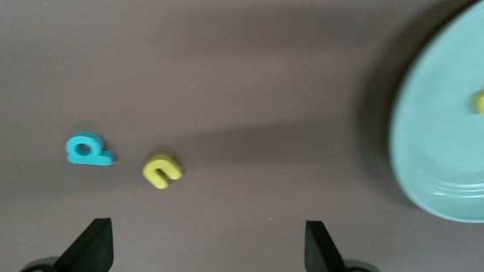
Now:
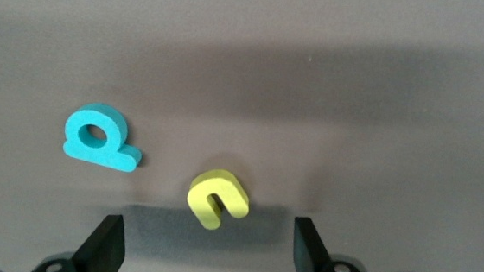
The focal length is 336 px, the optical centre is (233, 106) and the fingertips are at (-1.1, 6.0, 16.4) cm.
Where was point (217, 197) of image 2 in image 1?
[161, 170]
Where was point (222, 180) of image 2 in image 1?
[162, 160]
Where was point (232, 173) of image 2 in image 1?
[168, 155]
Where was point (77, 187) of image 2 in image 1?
[78, 180]
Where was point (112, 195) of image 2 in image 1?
[98, 180]
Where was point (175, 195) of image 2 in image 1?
[136, 173]
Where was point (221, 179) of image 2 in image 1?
[162, 160]
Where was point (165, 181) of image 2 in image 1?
[129, 166]
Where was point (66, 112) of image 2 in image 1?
[65, 137]
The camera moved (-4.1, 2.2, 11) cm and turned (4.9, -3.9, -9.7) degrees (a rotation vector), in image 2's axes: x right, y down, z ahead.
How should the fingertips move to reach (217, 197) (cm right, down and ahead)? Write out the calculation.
In image 1: (161, 170)
Lens distortion: small
With the camera's turn undone = (161, 170) rotated by (-4.9, 3.9, 9.7) degrees = (171, 188)
Shift in x = 171 − 217 = -46 px
Pixels from centre = 171 − 233 = -62 px
Depth = (focal length × move right − pixels from centre × move ahead) ÷ shift = (336 × (-4.1) − (-62) × 11) ÷ (-46) = (-1377.6 − (-682)) ÷ (-46) = -695.6 ÷ (-46) = 15.1 cm
Right of the camera = (x − centre x) × depth ÷ focal length = (217 − 233) × 15.1 ÷ 336 = -0.7 cm
Down from the camera = (y − centre y) × depth ÷ focal length = (197 − 106) × 15.1 ÷ 336 = 4.1 cm
Offset = (right, down, depth) − fingertips = (-0.7, 4.1, 15.1) − (-1.1, 6.0, 16.4) = (0.4, -1.9, -1.3) cm
Between the fingers? no
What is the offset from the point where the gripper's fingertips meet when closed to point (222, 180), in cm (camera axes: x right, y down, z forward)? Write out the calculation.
In image 1: (162, 160)
Lens distortion: small
With the camera's turn undone = (162, 160) rotated by (-4.9, 3.9, 9.7) degrees = (174, 178)
Shift in x = 174 − 222 = -48 px
Pixels from centre = 174 − 233 = -59 px
Depth = (focal length × move right − pixels from centre × move ahead) ÷ shift = (336 × (-4.1) − (-59) × 11) ÷ (-48) = (-1377.6 − (-649)) ÷ (-48) = -728.6 ÷ (-48) = 15.2 cm
Right of the camera = (x − centre x) × depth ÷ focal length = (222 − 233) × 15.2 ÷ 336 = -0.5 cm
Down from the camera = (y − centre y) × depth ÷ focal length = (180 − 106) × 15.2 ÷ 336 = 3.3 cm
Offset = (right, down, depth) − fingertips = (-0.5, 3.3, 15.2) − (-1.1, 6.0, 16.4) = (0.6, -2.7, -1.2) cm
Between the fingers? no
